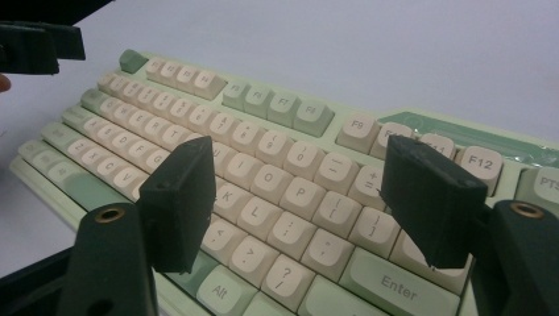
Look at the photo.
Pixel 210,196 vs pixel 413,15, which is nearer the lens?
Of pixel 413,15 and pixel 210,196, the one nearer the lens is pixel 210,196.
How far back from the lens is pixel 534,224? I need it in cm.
By my estimate, pixel 534,224 is 6.1 cm from the camera.
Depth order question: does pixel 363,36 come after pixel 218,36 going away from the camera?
no
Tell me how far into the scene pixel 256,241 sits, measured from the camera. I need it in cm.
Pixel 256,241 sits 13.2 cm from the camera.
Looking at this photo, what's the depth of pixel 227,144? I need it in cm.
Pixel 227,144 is at a depth of 17.3 cm.
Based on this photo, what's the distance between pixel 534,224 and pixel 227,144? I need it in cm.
The estimated distance from pixel 227,144 to pixel 534,224 is 14.3 cm.
